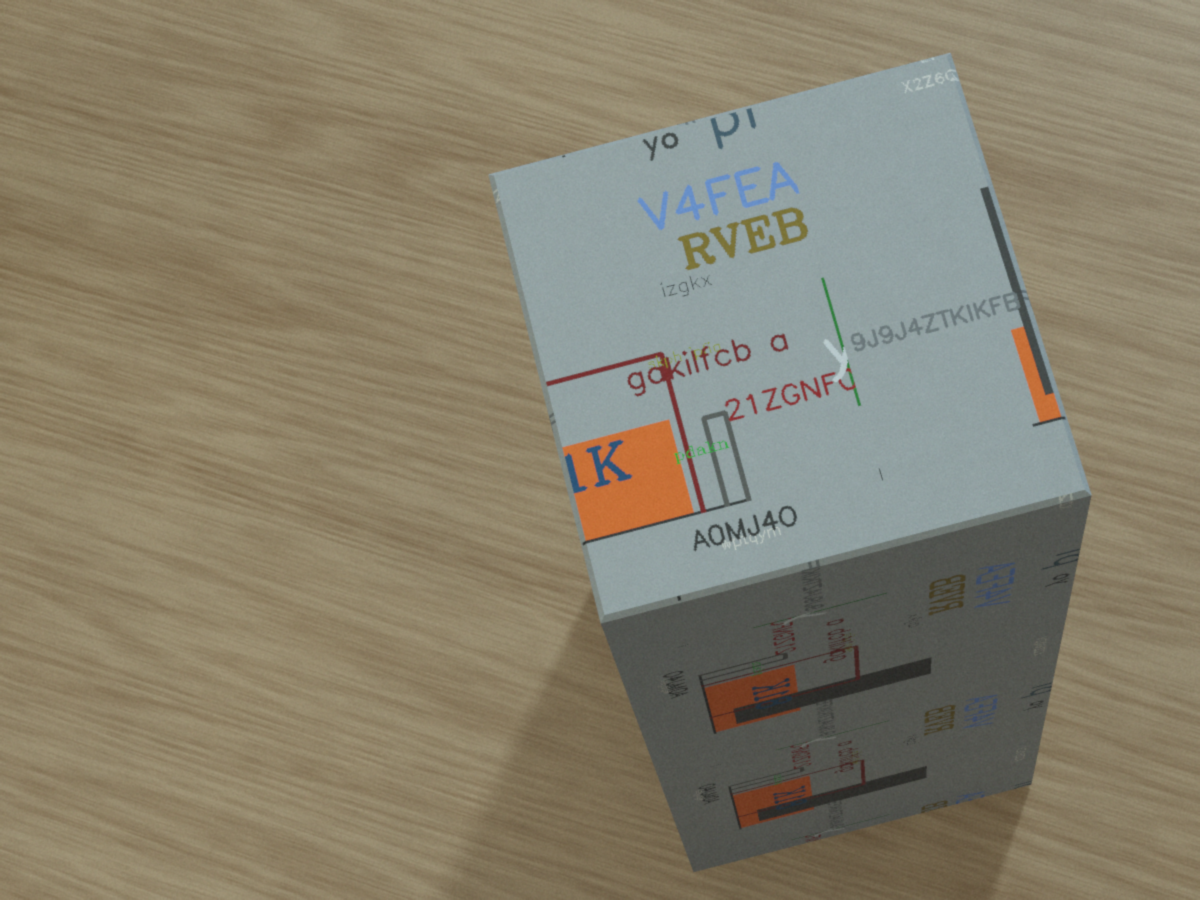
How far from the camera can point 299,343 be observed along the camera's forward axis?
0.61m

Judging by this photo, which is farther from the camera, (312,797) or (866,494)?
(312,797)

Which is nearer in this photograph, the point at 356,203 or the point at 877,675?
the point at 877,675

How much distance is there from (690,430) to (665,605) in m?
0.03

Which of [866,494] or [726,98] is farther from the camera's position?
[726,98]

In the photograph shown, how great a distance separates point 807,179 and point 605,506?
5.6cm

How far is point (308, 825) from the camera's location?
1.874 ft

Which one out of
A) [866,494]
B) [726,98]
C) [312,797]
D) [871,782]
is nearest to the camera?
[866,494]

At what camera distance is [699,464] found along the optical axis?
0.39m

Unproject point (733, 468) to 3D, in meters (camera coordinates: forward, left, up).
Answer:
(0.390, -0.018, -0.003)

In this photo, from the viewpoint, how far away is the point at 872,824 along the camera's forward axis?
0.56 m

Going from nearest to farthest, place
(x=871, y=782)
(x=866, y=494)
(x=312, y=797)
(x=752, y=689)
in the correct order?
(x=866, y=494) → (x=752, y=689) → (x=871, y=782) → (x=312, y=797)

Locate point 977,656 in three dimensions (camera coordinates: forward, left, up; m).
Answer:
(0.452, -0.060, -0.033)

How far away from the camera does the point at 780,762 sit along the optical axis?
1.603 feet

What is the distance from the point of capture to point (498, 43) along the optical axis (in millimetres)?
624

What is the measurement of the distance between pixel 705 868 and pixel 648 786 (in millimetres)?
21

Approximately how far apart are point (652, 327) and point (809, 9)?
23.8 centimetres

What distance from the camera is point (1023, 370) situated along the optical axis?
1.280 feet

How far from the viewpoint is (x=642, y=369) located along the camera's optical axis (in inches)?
15.58

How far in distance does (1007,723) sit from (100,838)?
19.1 centimetres

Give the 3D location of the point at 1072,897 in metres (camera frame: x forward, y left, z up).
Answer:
(0.551, -0.092, -0.087)

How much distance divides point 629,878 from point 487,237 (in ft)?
0.47

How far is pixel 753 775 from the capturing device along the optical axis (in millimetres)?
493
